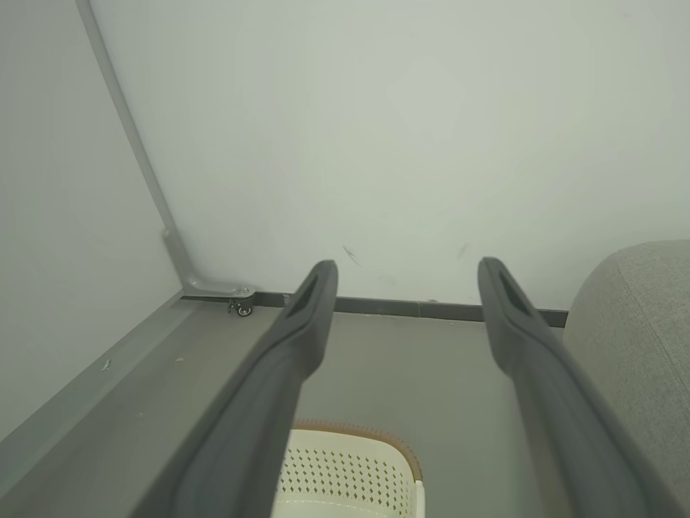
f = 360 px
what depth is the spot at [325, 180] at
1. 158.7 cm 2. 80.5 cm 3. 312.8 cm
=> 2
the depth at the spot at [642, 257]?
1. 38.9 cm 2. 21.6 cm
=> 1
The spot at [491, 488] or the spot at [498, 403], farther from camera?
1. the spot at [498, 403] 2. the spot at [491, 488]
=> 1
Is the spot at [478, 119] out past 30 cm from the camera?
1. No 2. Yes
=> 2
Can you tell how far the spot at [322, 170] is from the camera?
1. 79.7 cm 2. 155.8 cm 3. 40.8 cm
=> 1
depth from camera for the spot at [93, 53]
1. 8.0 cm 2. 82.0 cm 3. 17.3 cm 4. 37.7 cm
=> 2
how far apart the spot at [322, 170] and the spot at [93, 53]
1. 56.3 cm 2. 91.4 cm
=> 1
